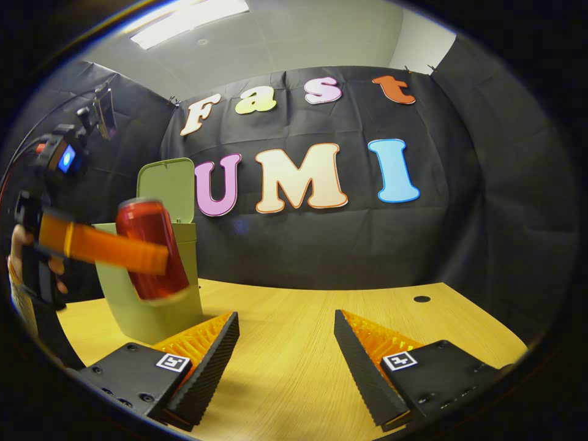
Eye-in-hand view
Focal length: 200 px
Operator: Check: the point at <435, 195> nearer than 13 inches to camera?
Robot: No
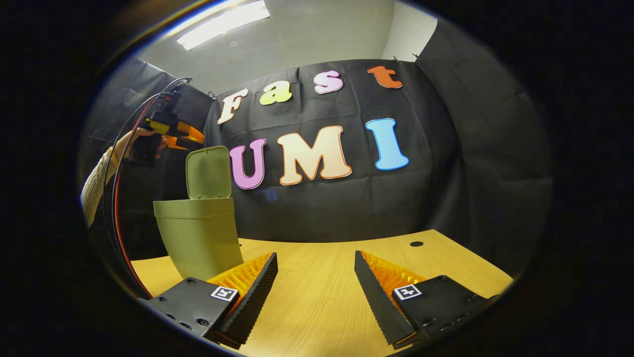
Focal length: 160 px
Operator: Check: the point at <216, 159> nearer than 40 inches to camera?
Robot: Yes
